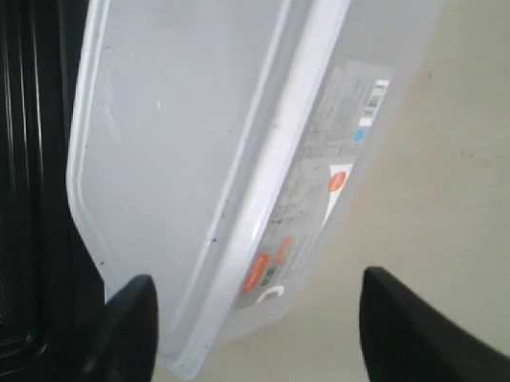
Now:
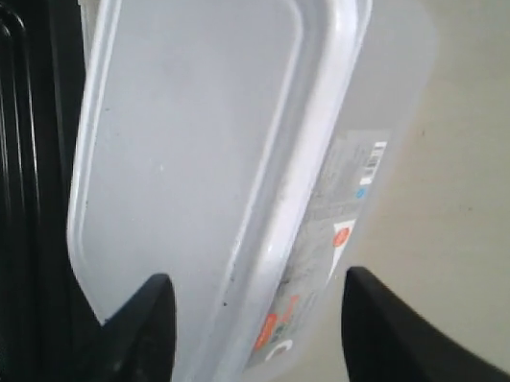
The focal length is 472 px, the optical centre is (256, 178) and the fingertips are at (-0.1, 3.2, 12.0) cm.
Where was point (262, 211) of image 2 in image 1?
[255, 144]
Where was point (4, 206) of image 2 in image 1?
[8, 163]
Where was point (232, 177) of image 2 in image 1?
[227, 110]
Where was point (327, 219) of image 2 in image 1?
[322, 158]
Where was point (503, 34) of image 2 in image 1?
out of view
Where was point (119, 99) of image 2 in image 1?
[119, 36]
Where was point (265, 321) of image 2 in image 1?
[256, 260]
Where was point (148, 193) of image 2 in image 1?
[145, 131]
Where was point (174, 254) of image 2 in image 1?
[168, 192]
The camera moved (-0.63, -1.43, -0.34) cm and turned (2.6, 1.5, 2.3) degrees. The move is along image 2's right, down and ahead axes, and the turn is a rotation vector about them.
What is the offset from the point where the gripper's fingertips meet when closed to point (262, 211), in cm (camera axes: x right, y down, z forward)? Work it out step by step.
Same point in image 1: (255, 144)
Lens distortion: small
With the camera's turn undone = (255, 144) rotated by (-2.6, -1.5, -2.3) degrees = (242, 166)
Disparity in y = 166 − 211 = -45 px
Pixels from centre = 166 − 178 = -12 px
Depth = (focal length × move down − pixels from centre × move ahead) ÷ disparity = (472 × (-1.43) − (-12) × (-0.34)) ÷ (-45) = (-674.96 − 4.08) ÷ (-45) = -679.04 ÷ (-45) = 15.1 cm
Right of the camera = (x − centre x) × depth ÷ focal length = (262 − 256) × 15.1 ÷ 472 = 0.2 cm
Down from the camera = (y − centre y) × depth ÷ focal length = (211 − 178) × 15.1 ÷ 472 = 1.1 cm
Offset = (right, down, depth) − fingertips = (0.2, 1.1, 15.1) − (-0.1, 3.2, 12.0) = (0.3, -2.1, 3.1) cm
Between the fingers? no
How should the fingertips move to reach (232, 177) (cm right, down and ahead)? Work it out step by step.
Same point in image 1: (227, 110)
Lens distortion: small
With the camera's turn undone = (227, 110) rotated by (-2.6, -1.5, -2.3) degrees = (212, 133)
Disparity in y = 133 − 177 = -44 px
Pixels from centre = 133 − 178 = -45 px
Depth = (focal length × move down − pixels from centre × move ahead) ÷ disparity = (472 × (-1.43) − (-45) × (-0.34)) ÷ (-44) = (-674.96 − 15.3) ÷ (-44) = -690.26 ÷ (-44) = 15.7 cm
Right of the camera = (x − centre x) × depth ÷ focal length = (232 − 256) × 15.7 ÷ 472 = -0.8 cm
Down from the camera = (y − centre y) × depth ÷ focal length = (177 − 178) × 15.7 ÷ 472 = 0.0 cm
Offset = (right, down, depth) − fingertips = (-0.8, 0.0, 15.7) − (-0.1, 3.2, 12.0) = (-0.7, -3.2, 3.7) cm
Between the fingers? no
